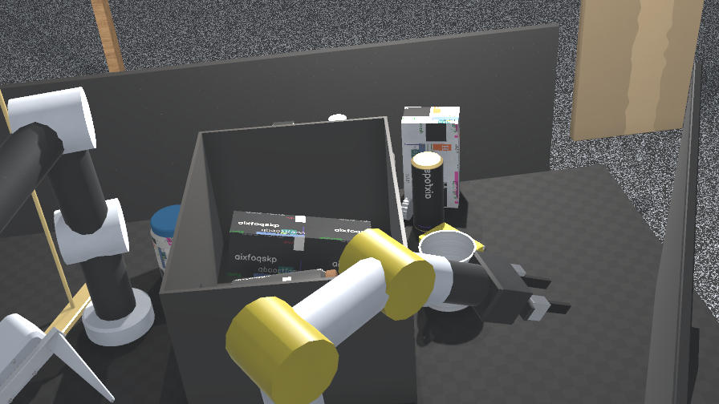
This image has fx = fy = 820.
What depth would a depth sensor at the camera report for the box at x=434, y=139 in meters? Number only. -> 1.39
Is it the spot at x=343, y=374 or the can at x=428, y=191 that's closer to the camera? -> spot at x=343, y=374
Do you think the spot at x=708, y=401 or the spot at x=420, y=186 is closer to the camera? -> spot at x=708, y=401
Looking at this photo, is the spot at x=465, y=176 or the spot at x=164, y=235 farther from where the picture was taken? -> spot at x=465, y=176
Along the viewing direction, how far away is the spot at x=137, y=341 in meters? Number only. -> 1.22
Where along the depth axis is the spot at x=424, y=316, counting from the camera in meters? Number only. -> 1.23
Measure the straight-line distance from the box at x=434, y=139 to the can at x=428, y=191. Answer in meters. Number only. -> 0.10
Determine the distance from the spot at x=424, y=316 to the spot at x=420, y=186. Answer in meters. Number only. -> 0.23
